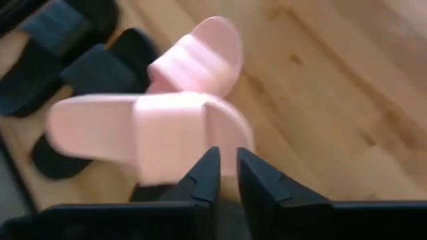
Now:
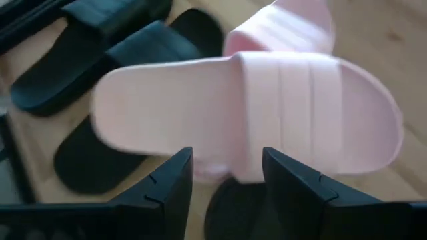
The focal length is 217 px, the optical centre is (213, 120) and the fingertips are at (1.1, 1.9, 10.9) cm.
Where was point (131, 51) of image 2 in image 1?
[78, 75]
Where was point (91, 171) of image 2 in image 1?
[58, 163]
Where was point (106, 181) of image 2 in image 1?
[70, 170]
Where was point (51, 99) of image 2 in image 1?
[25, 106]
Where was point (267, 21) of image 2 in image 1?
[181, 53]
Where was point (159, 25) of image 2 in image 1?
[100, 48]
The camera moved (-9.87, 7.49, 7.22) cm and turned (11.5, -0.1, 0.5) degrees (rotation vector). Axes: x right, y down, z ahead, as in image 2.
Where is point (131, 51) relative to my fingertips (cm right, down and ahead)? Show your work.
Same point in image 1: (78, 75)
Lens distortion: small
With the camera's turn undone = (78, 75) rotated by (-11.5, 0.1, -0.5) degrees = (81, 120)
Shift in y = 120 - 51 = 69 px
Pixels from centre = 120 - 120 = 0 px
Depth = (focal length · move down - pixels from centre · move ahead) / shift = (217 · 7.49 - 0 · 7.22) / 69 = (1625.33 - 0) / 69 = 1625.33 / 69 = 23.6 cm
Right of the camera = (x - centre x) · depth / focal length = (131 - 213) · 23.6 / 217 = -8.9 cm
Down from the camera = (y - centre y) · depth / focal length = (51 - 120) · 23.6 / 217 = -7.5 cm
Offset = (right, down, depth) - fingertips = (-8.9, -7.5, 23.6) - (1.1, 1.9, 10.9) = (-10.0, -9.4, 12.7) cm
Is that point where the fingertips would close? no
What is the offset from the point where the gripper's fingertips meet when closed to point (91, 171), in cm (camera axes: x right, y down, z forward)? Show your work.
Same point in image 1: (58, 163)
Lens distortion: small
With the camera's turn undone = (58, 163) rotated by (-11.5, 0.1, -0.5) degrees = (49, 212)
Shift in x = 49 - 91 = -42 px
Pixels from centre = 49 - 213 = -164 px
Depth = (focal length · move right - pixels from centre · move ahead) / shift = (217 · (-9.87) - (-164) · 7.22) / (-42) = (-2141.79 - (-1184.08)) / (-42) = -957.71 / (-42) = 22.8 cm
Right of the camera = (x - centre x) · depth / focal length = (91 - 213) · 22.8 / 217 = -12.8 cm
Down from the camera = (y - centre y) · depth / focal length = (171 - 120) · 22.8 / 217 = 5.4 cm
Offset = (right, down, depth) - fingertips = (-12.8, 5.4, 22.8) - (1.1, 1.9, 10.9) = (-13.9, 3.5, 11.9) cm
Is that point where the fingertips would close? no
